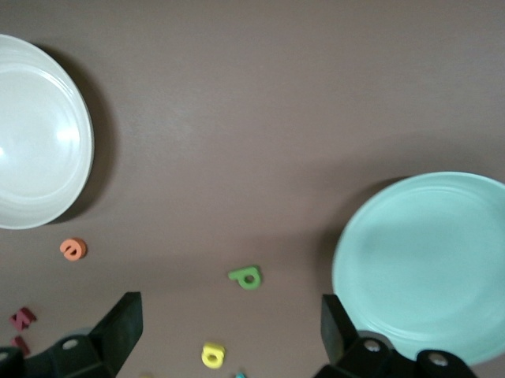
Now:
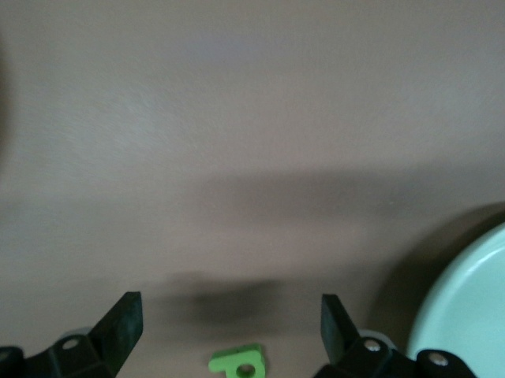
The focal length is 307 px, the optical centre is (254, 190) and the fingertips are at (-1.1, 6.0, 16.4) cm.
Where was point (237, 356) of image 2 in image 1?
[244, 270]
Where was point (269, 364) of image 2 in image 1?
[263, 276]
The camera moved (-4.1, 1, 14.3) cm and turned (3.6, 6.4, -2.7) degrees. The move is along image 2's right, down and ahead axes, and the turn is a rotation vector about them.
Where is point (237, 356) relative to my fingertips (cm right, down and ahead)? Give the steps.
Match in image 1: (244, 270)
Lens distortion: small
Without the rotation = (244, 270) rotated by (-3.6, -6.4, 2.7) degrees = (205, 291)
Disparity in y = 291 − 356 = -65 px
Pixels from centre = 291 − 190 = 101 px
Depth = (focal length × move down − pixels from centre × move ahead) / disparity = (307 × 1 − 101 × 14.3) / (-65) = (307 − 1444.3) / (-65) = -1137.3 / (-65) = 17.5 cm
Right of the camera ≈ -1.0 cm
Down from the camera ≈ 9.7 cm
Offset = (right, down, depth) − fingertips = (-1.0, 9.7, 17.5) − (-1.1, 6.0, 16.4) = (0.1, 3.7, 1.1) cm
Would closing now pinch that exact spot? no
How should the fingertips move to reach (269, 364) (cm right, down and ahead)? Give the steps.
Match in image 1: (263, 276)
Lens distortion: small
Without the rotation = (263, 276) rotated by (-3.6, -6.4, 2.7) degrees = (224, 297)
Disparity in y = 297 − 364 = -67 px
Pixels from centre = 297 − 190 = 107 px
Depth = (focal length × move down − pixels from centre × move ahead) / disparity = (307 × 1 − 107 × 14.3) / (-67) = (307 − 1530.1) / (-67) = -1223.1 / (-67) = 18.3 cm
Right of the camera ≈ 0.9 cm
Down from the camera ≈ 10.6 cm
Offset = (right, down, depth) − fingertips = (0.9, 10.6, 18.3) − (-1.1, 6.0, 16.4) = (2.0, 4.6, 1.9) cm
Would closing now pinch that exact spot? no
